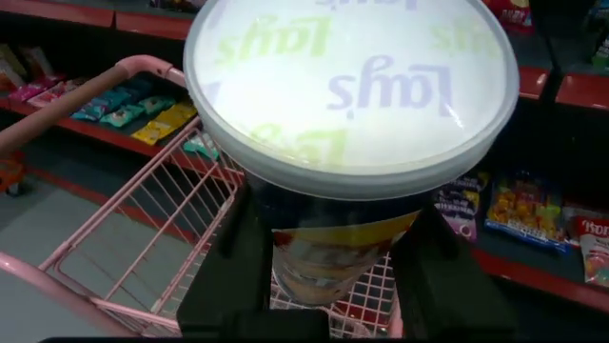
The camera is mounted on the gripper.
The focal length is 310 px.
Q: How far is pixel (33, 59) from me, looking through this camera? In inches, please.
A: 52.7 inches.
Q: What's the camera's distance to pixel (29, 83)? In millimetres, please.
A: 1316 millimetres.
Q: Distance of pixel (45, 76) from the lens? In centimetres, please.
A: 134.6 centimetres.
